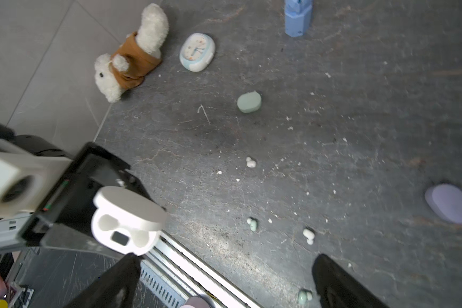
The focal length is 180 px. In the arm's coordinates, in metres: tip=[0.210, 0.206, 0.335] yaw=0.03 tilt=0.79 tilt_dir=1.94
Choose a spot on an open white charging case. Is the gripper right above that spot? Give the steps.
Open white charging case: pixel (127, 220)
Going straight down, the gripper lands at: (271, 223)
Error right in the image ≈ -0.096 m
Error up in the image ≈ 0.017 m
Image right, in the arm's axes = (cos(yaw), sin(yaw)) = (cos(0.03), sin(0.03)) = (1.000, 0.030)
Image up, in the arm's axes = (-sin(yaw), cos(yaw)) = (-0.030, 1.000)
Move = error right × image right + error up × image up = -0.096 × (1.000, 0.030) + 0.017 × (-0.030, 1.000) = (-0.097, 0.014) m
New position = tip + move = (0.210, 0.206) + (-0.097, 0.014) = (0.113, 0.220) m
Length of the move = √((-0.097)² + 0.014²) = 0.098 m
Lined up (within 0.02 m)? 0.098 ≥ 0.02, so no
